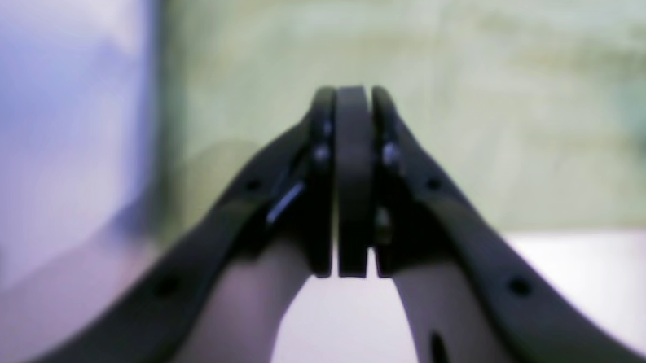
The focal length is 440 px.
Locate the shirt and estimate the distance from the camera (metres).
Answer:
(469,8), 0.189 metres

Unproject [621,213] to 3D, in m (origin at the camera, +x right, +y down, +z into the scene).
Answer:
(0.150, 0.016, 0.216)

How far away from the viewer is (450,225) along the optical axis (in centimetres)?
7.4

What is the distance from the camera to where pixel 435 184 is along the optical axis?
8.6 cm

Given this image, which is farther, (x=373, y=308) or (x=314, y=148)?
(x=373, y=308)

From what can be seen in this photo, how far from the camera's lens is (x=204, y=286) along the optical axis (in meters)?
0.066

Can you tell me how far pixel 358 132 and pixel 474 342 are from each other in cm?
5.1

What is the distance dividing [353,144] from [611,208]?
18.1 centimetres

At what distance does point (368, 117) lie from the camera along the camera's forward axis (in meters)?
0.105

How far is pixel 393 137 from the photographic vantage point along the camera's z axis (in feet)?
0.318

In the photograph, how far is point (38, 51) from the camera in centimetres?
14.7

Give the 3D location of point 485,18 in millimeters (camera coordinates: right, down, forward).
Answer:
(74, -74, 191)

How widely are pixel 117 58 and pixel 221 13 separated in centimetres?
3.9

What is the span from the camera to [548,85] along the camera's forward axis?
0.659 feet

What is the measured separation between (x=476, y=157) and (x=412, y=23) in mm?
66

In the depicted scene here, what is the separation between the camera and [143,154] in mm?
159
